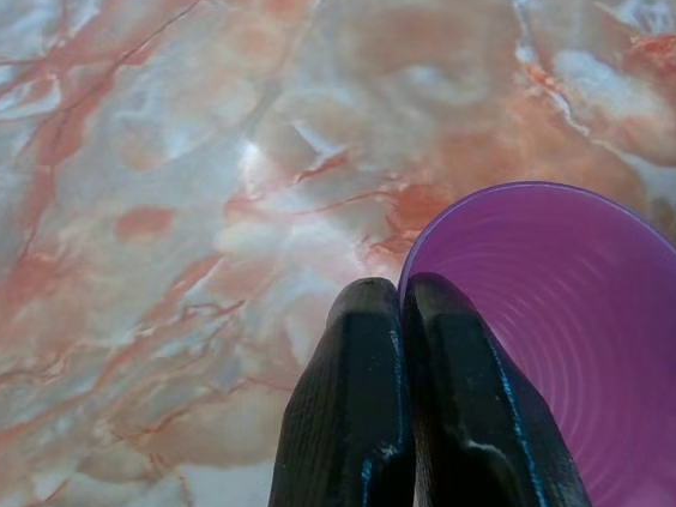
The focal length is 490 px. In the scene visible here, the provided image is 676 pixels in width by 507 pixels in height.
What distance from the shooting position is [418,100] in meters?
0.252

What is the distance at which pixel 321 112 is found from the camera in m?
0.253

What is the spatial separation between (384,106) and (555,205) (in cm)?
15.0

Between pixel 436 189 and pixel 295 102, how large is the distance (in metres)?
0.090

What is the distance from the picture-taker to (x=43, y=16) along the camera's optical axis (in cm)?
31.3

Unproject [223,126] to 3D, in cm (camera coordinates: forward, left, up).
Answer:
(25.3, 5.8, 6.5)

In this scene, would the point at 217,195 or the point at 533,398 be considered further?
the point at 217,195

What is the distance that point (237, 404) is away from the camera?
0.604ft

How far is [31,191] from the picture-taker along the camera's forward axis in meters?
0.243

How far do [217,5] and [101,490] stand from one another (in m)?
0.268

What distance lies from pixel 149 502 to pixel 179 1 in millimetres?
280

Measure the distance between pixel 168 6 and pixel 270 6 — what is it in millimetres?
64

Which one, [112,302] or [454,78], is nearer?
[112,302]

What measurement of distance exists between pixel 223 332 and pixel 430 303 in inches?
5.32

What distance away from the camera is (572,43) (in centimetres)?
26.4

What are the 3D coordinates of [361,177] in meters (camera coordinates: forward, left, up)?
(0.231, -0.011, 0.035)

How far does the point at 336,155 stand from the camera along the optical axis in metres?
0.238

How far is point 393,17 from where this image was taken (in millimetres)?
284

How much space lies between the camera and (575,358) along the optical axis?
0.441 ft

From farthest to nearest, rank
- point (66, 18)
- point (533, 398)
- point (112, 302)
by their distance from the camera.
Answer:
point (66, 18)
point (112, 302)
point (533, 398)

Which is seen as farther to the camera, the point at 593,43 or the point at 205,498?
the point at 593,43

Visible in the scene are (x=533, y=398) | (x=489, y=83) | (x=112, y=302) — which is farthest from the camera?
(x=489, y=83)

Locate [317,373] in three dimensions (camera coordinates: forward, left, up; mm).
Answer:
(69, 3, -17)
